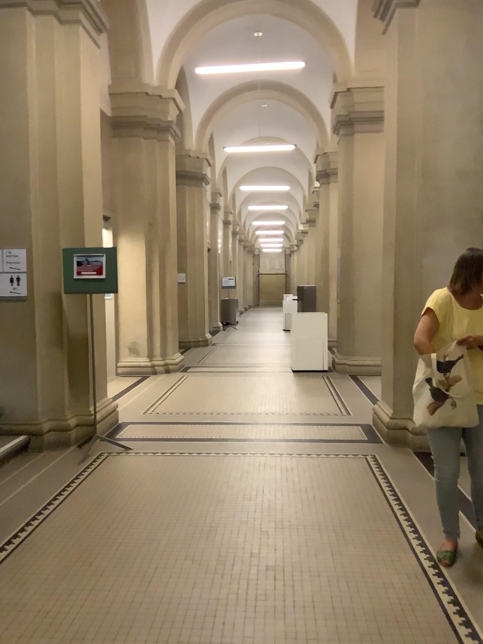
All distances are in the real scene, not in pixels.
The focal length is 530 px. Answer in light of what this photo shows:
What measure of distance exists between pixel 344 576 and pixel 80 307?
124 inches

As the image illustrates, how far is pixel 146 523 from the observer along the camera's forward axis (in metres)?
3.29

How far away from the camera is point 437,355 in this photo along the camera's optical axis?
8.93ft

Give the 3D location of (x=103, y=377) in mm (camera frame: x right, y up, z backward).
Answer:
(-1282, -526, -4906)

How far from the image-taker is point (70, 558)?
2.86 metres

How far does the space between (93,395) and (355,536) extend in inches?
105

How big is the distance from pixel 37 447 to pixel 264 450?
2007 mm

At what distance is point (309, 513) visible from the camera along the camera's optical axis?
340 cm

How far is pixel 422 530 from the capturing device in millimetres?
3164

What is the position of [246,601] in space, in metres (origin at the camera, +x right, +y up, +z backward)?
(0.02, -1.30, -2.47)

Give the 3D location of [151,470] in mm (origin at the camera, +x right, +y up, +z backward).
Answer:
(-721, -1184, -4203)

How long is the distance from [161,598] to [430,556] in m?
1.44

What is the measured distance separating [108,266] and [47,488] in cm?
187

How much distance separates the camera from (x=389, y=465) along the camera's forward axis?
4.23 meters

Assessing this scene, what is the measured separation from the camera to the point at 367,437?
16.1 ft

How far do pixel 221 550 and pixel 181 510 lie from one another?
60 centimetres

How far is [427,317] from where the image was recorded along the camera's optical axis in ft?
9.10

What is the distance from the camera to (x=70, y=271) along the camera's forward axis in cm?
468
